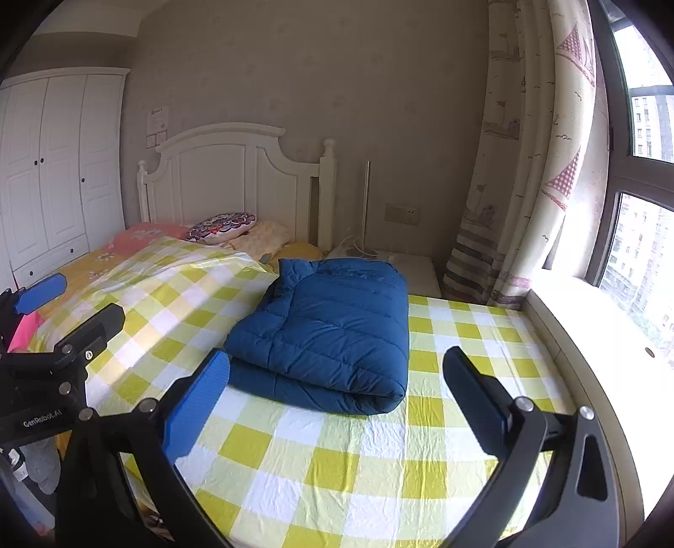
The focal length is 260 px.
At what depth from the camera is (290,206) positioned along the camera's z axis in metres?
1.314

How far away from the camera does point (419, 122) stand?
3.349 ft

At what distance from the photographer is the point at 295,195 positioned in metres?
1.284

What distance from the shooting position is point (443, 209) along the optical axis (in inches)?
46.19

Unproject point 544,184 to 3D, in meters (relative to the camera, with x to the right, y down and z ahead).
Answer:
(0.477, -0.217, 0.425)

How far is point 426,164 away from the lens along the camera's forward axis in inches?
43.31

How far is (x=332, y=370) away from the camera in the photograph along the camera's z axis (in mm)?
327

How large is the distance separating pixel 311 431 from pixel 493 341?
0.431 metres

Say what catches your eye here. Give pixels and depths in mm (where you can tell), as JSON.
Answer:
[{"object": "nightstand", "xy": [403, 260], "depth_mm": 1228}, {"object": "window", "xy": [640, 210]}, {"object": "wardrobe", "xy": [50, 169]}, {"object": "checked sheet", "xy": [337, 463], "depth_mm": 280}, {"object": "folded jacket", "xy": [332, 329], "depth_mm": 379}]

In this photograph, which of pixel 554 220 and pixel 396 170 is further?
pixel 396 170

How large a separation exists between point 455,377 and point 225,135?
1559 mm

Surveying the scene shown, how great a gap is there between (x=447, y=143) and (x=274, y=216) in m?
0.962

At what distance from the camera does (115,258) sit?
1111 millimetres

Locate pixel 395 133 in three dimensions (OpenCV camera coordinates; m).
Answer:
(0.281, -0.686, 1.073)

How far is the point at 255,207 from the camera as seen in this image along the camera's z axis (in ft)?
4.470

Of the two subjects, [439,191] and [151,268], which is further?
[439,191]

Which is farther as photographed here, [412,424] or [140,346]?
[140,346]

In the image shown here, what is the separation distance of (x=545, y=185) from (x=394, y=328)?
48.2cm
